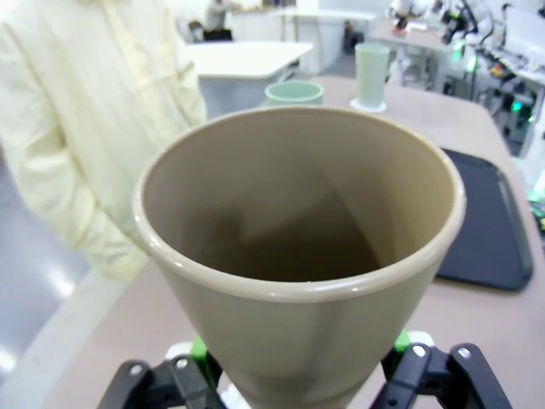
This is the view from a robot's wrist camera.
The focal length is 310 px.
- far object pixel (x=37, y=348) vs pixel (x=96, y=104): pixel (x=37, y=348)
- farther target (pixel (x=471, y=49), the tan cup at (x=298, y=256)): pixel (x=471, y=49)
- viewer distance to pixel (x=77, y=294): 4.5 feet
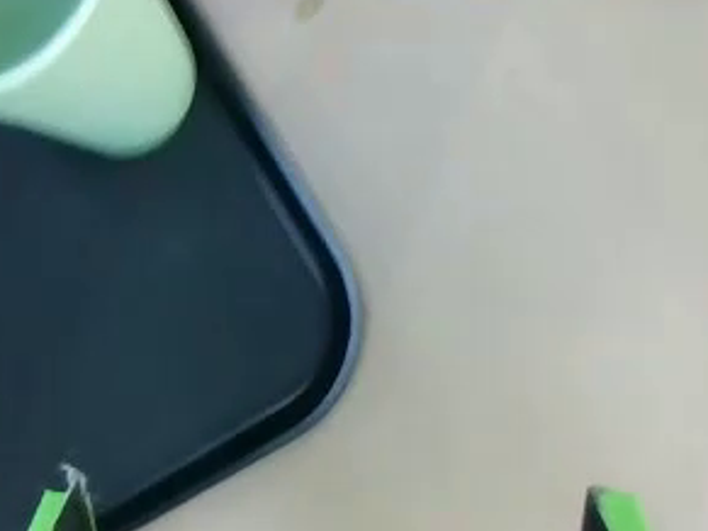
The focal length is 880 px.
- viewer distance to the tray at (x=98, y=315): 1.3 feet
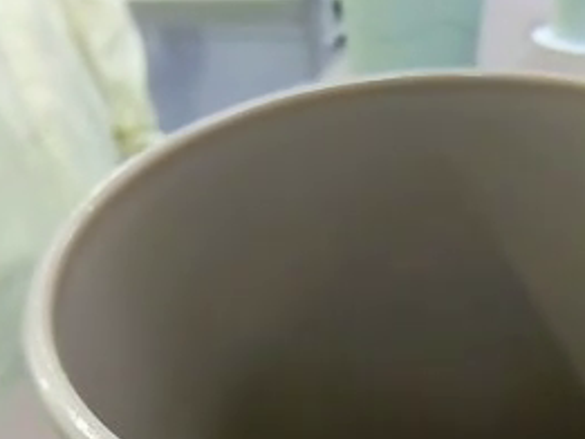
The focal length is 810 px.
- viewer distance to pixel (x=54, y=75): 2.0 feet
